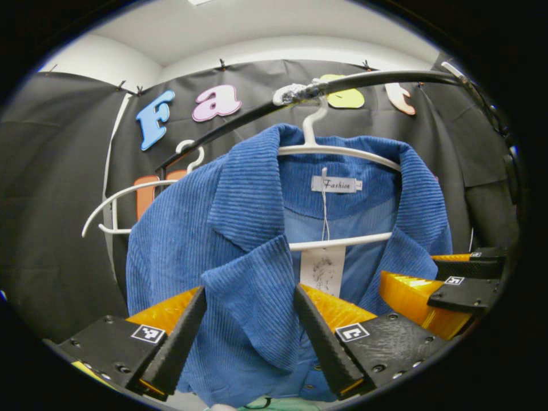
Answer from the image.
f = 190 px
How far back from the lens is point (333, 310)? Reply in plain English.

Depth: 3.5 inches.

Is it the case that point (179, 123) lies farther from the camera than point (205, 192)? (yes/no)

Yes

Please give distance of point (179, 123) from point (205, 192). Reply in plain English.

About 28.1 inches apart.

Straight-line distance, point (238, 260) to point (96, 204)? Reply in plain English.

~32.8 inches

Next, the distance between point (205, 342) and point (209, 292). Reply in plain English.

It's about 2.7 inches.

